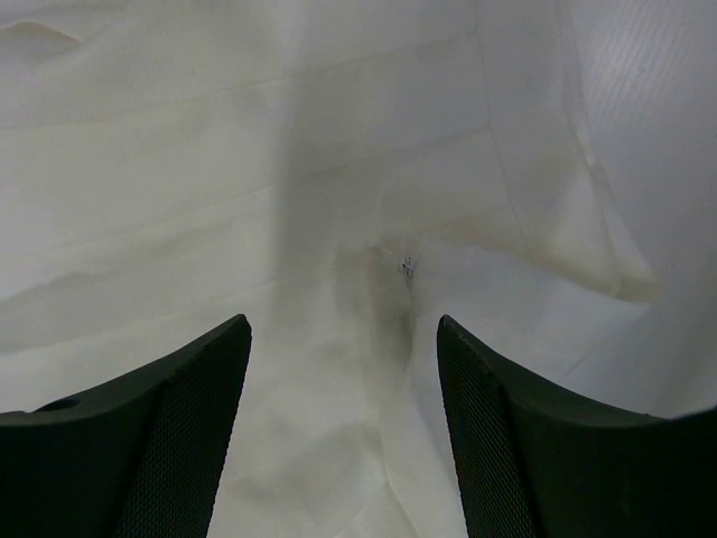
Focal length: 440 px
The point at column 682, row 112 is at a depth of 18.6 cm.
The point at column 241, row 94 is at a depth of 20.0 cm.
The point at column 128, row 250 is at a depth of 22.6 cm.
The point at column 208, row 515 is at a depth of 11.0 cm.
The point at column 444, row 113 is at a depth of 19.4 cm.
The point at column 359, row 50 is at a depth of 19.0 cm.
